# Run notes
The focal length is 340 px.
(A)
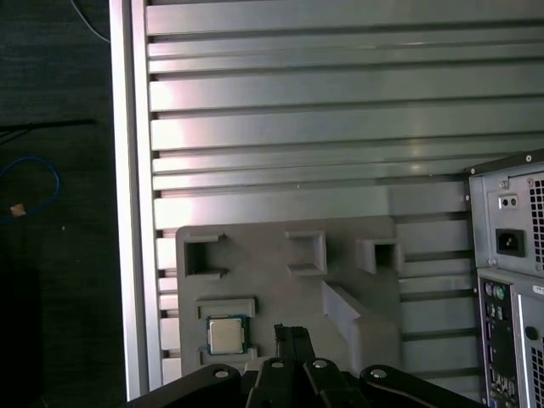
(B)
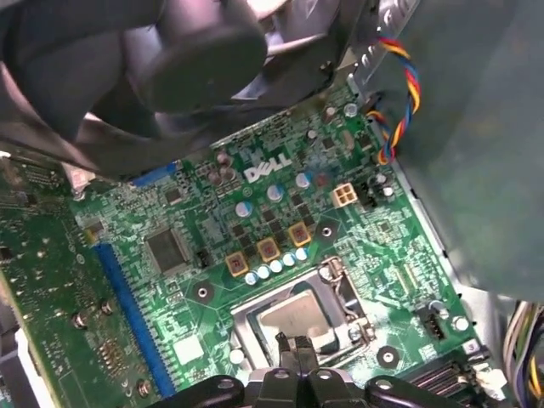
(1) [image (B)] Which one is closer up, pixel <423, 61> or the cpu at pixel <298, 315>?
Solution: Pixel <423, 61>
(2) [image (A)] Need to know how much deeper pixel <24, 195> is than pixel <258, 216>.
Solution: 84.9cm
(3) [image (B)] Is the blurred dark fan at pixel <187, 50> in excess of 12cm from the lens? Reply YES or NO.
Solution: NO
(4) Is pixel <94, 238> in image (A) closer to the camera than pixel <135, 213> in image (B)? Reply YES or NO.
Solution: NO
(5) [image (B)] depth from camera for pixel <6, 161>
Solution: 13.7cm
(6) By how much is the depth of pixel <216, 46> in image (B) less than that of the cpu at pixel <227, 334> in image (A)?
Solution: 23.5cm
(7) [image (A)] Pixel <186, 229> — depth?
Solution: 33.3cm
